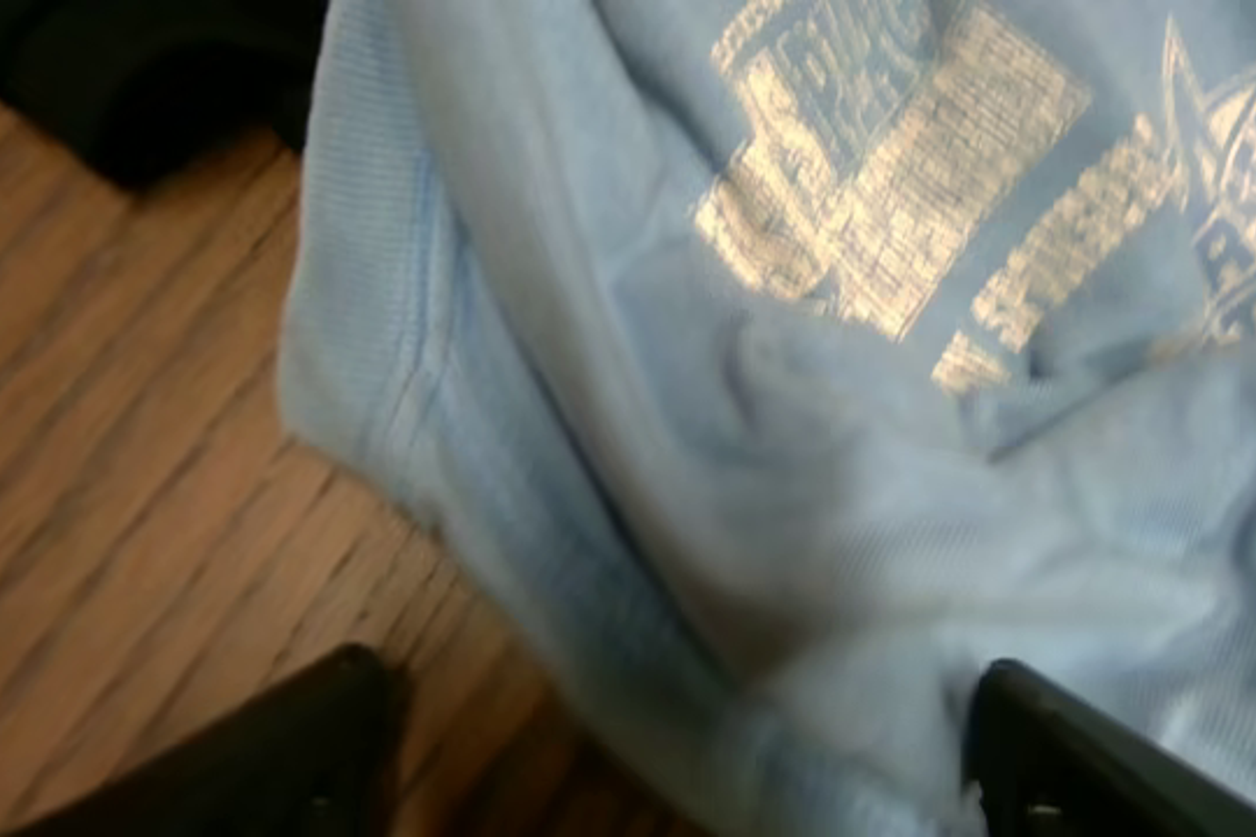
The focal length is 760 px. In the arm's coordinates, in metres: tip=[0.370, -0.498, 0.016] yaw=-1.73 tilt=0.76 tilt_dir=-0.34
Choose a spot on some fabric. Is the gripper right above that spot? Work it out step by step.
Fabric: at (871, 410)
Where the gripper would land: (666, 684)
Gap right in the image ~ 0.024 m
Gap up in the image ~ 0.035 m
Image right, in the arm's axes = (cos(yaw), sin(yaw)) = (cos(-1.73), sin(-1.73)) = (-0.159, -0.987)
Image up, in the arm's axes = (-sin(yaw), cos(yaw)) = (0.987, -0.159)
Move = gap right * image right + gap up * image up = 0.024 * (-0.159, -0.987) + 0.035 * (0.987, -0.159) = (0.031, -0.029) m
Target = tip + move = (0.370, -0.498) + (0.031, -0.029) = (0.401, -0.527) m
Distance to move = sqrt(0.031**2 + (-0.029)**2) = 0.042 m
Lined up (within 0.02 m)? 0.042 >= 0.02, so no
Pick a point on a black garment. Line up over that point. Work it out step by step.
Black garment: at (136, 73)
Where the gripper would land: (666, 684)
Gap right in the image ~ -0.075 m
Gap up in the image ~ 0.077 m
Image right, in the arm's axes = (cos(yaw), sin(yaw)) = (cos(-1.73), sin(-1.73)) = (-0.159, -0.987)
Image up, in the arm's axes = (-sin(yaw), cos(yaw)) = (0.987, -0.159)
Move = gap right * image right + gap up * image up = -0.075 * (-0.159, -0.987) + 0.077 * (0.987, -0.159) = (0.088, 0.062) m
Target = tip + move = (0.370, -0.498) + (0.088, 0.062) = (0.458, -0.436) m
Distance to move = sqrt(0.088**2 + 0.062**2) = 0.108 m
Lined up already (within 0.02 m)? 0.108 >= 0.02, so no
